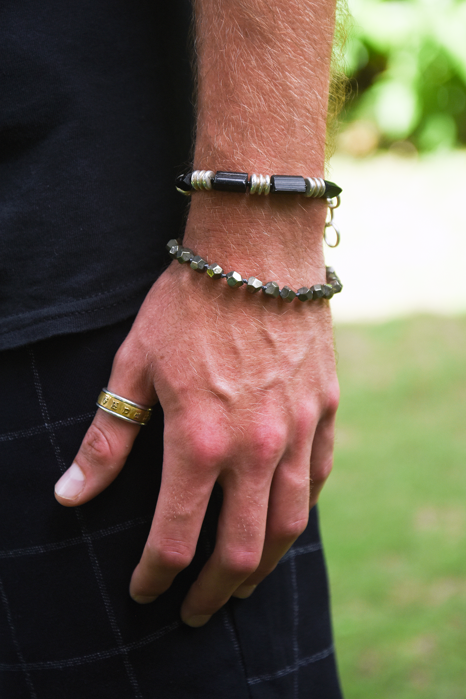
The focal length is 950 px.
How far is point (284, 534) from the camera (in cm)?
40.1
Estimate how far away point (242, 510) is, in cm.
38.5
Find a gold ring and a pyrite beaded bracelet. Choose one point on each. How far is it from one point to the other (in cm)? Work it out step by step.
Gold ring: at (123, 407), depth ≈ 39.5 cm
Pyrite beaded bracelet: at (253, 281), depth ≈ 38.6 cm
Difference in the image plane ≈ 7.5 cm
Depth difference = 39.5 - 38.6 = 0.9 cm
Total distance = sqrt(difference in the image plane^2 + depth difference^2) = sqrt(7.5^2 + 0.9^2) = 7.6 cm
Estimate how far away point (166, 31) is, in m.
0.435
